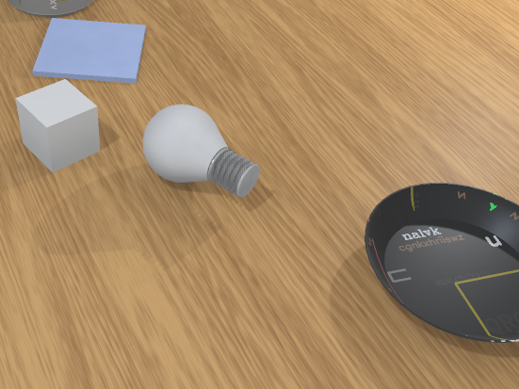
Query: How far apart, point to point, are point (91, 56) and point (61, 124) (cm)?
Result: about 14.1 cm
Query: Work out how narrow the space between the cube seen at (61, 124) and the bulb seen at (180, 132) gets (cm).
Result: about 3.6 cm
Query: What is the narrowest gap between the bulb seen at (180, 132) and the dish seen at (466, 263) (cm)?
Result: about 7.9 cm
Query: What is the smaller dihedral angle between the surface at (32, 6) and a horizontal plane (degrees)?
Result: about 90 degrees
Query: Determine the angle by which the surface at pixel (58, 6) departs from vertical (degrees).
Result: about 0 degrees
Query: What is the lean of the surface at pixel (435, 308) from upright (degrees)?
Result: about 90 degrees
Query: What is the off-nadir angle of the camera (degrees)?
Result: about 47 degrees
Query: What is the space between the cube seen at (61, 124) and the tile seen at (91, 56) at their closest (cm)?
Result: about 5.9 cm
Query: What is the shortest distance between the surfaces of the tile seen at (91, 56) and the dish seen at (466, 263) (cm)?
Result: about 23.3 cm
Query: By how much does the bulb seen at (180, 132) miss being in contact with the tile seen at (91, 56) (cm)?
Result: about 9.0 cm
